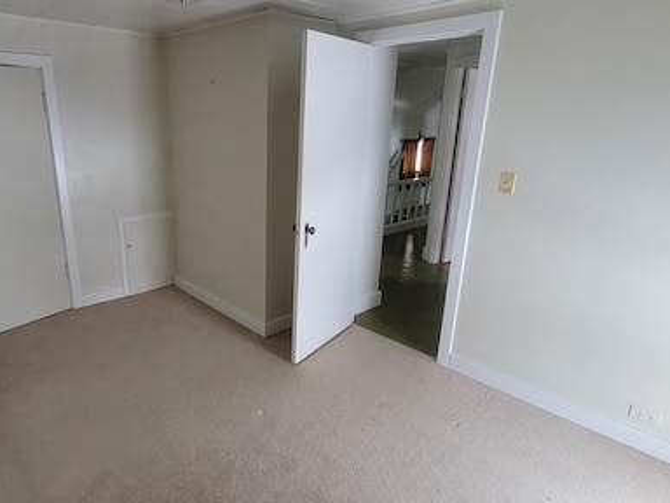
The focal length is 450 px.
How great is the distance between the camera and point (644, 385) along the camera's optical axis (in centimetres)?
233

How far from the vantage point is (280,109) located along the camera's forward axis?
2809 mm

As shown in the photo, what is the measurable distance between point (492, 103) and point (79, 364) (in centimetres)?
278

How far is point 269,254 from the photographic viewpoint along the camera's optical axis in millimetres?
3022

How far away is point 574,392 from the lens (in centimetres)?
251

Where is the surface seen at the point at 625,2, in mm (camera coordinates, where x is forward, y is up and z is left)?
(2066, 1020, -1161)

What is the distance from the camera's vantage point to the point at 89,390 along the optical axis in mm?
2349

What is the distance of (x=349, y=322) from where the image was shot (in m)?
3.37

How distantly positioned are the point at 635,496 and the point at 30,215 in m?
3.69

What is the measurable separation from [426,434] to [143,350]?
1788 millimetres

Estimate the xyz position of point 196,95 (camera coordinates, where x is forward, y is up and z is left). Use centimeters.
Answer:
(321, 116, 104)

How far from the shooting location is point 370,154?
3.18 meters

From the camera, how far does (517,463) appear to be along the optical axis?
2188 mm

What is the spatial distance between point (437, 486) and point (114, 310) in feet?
8.58

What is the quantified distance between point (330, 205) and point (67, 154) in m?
1.98

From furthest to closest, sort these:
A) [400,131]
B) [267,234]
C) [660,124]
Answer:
[400,131] > [267,234] > [660,124]

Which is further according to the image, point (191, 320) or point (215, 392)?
point (191, 320)

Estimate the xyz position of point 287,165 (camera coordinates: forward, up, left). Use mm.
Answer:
(2977, 574, 338)

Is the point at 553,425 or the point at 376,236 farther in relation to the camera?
the point at 376,236

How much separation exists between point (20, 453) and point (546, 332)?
2.65m

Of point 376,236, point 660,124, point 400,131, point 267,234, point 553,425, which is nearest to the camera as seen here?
point 660,124

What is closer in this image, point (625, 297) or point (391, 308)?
point (625, 297)

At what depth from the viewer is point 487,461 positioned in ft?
7.14
